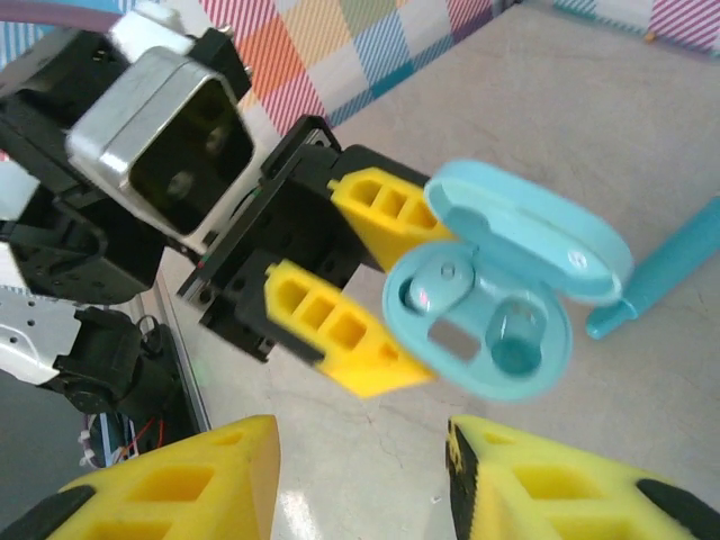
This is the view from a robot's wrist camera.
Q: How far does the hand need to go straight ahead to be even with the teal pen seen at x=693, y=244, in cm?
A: 28
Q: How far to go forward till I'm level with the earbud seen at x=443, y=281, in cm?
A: 5
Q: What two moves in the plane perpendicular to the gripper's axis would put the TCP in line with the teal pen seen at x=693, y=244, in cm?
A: 28 right / 7 down
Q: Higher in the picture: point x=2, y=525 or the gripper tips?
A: the gripper tips
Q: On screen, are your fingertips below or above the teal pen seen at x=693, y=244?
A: below
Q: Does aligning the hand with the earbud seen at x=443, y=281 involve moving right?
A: yes
